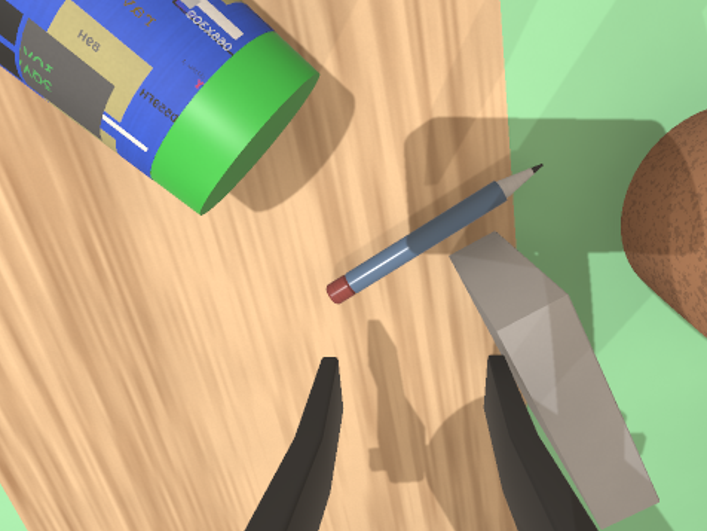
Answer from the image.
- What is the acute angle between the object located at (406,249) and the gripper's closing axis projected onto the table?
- 30 deg
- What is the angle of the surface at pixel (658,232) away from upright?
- 7 deg
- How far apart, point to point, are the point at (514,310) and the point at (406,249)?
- 5.4 cm
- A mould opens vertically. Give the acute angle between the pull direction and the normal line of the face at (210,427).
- 0 deg
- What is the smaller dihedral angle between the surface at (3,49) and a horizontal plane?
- 41 deg
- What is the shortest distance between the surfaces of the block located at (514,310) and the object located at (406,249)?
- 0.9 cm
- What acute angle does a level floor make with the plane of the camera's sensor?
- 20 deg
